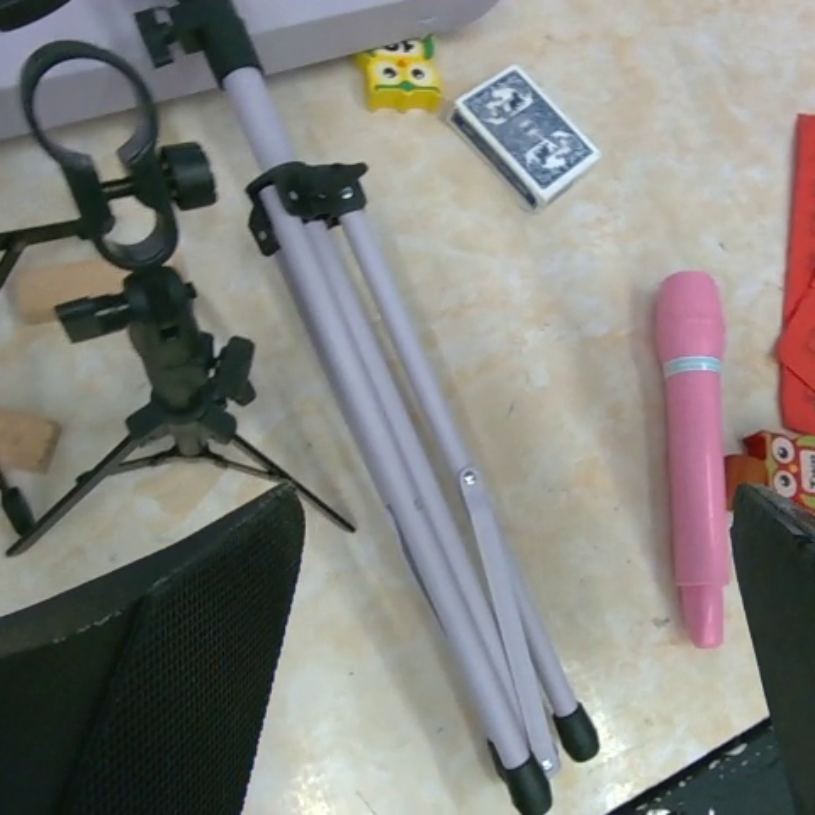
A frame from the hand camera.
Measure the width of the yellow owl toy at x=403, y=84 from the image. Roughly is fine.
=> 5cm.
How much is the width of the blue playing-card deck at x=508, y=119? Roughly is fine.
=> 9cm.
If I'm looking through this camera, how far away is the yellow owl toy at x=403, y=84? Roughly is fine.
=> 48cm.
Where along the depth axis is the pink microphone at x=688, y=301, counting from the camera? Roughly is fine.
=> 47cm.
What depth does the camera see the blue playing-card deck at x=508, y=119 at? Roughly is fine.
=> 49cm.
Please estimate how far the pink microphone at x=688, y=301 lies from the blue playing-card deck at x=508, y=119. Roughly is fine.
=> 17cm.
